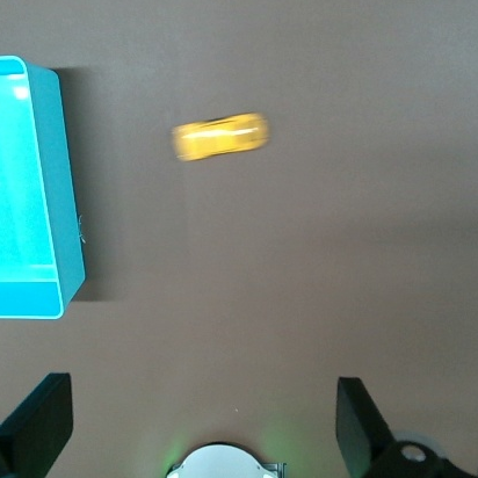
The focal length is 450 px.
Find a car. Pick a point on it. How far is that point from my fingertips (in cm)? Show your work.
Where the fingertips would meet: pixel (205, 402), depth ≈ 16.4 cm
Car: pixel (221, 137), depth ≈ 60.4 cm
Ahead = object depth - fingertip depth = 60.4 - 16.4 = 44.0 cm
Right of the fingertips ≈ -0.6 cm
Down from the fingertips ≈ -19.0 cm
Straight-line distance = sqrt(ahead^2 + right^2 + down^2) = sqrt(44.0^2 + (-0.6)^2 + (-19.0)^2) = 47.9 cm
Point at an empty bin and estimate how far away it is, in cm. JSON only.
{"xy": [66, 216], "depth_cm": 61.9}
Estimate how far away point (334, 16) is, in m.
0.55
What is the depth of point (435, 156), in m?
0.59
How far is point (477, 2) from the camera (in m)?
0.54
